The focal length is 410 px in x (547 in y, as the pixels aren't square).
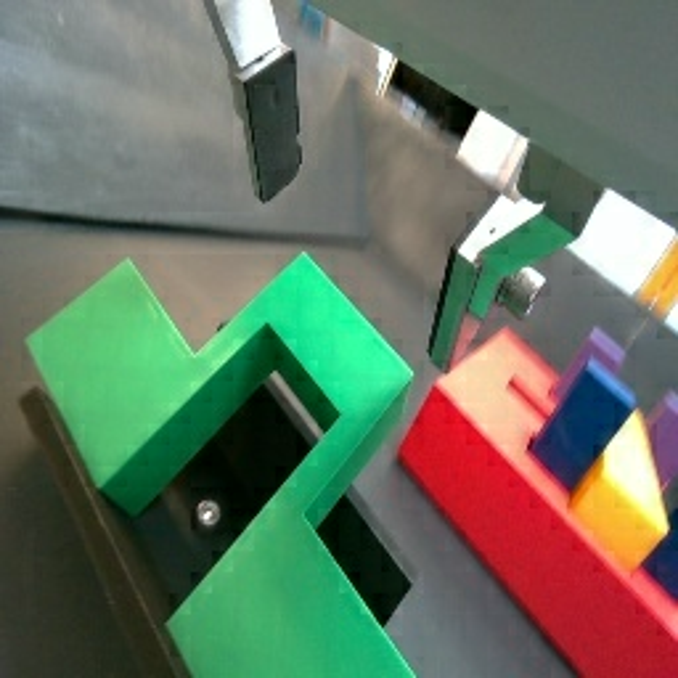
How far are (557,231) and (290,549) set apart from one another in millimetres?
98

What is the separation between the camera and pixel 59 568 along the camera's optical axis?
0.143 metres

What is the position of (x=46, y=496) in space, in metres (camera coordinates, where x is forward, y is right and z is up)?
(0.157, -0.109, -0.046)

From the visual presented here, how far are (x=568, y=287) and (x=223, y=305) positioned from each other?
0.416 metres

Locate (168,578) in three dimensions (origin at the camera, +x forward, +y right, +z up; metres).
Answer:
(0.152, -0.061, -0.067)

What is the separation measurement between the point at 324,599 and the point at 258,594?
20mm

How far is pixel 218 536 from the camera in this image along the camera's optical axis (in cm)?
17.4

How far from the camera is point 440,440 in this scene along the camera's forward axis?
10.70 inches

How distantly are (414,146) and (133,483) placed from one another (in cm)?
54.1

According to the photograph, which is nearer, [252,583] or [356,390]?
[252,583]

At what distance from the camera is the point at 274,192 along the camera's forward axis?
16.5cm

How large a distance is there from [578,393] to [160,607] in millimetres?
247

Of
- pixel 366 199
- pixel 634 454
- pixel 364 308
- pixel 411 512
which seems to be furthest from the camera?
pixel 366 199

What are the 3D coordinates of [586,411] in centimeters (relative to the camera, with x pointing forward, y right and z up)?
(25.4, 15.8, -3.4)

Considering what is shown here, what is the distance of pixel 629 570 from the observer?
0.233 meters

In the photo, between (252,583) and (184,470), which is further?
(184,470)

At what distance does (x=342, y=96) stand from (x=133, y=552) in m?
0.566

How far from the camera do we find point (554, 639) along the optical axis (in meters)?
0.243

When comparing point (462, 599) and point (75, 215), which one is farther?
point (75, 215)

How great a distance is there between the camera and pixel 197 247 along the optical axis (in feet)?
1.134

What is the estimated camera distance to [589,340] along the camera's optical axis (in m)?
0.366

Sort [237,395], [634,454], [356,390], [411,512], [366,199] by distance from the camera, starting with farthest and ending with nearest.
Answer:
[366,199] > [634,454] > [411,512] > [237,395] > [356,390]

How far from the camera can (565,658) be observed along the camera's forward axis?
0.246 m
